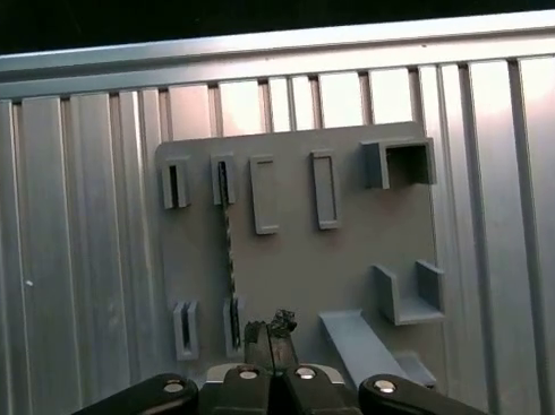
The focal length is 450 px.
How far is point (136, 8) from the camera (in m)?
1.168
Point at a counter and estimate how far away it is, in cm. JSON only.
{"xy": [45, 247], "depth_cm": 35.3}
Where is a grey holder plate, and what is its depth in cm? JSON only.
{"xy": [316, 268], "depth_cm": 34.5}
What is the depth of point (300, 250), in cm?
34.5
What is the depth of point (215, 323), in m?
0.345
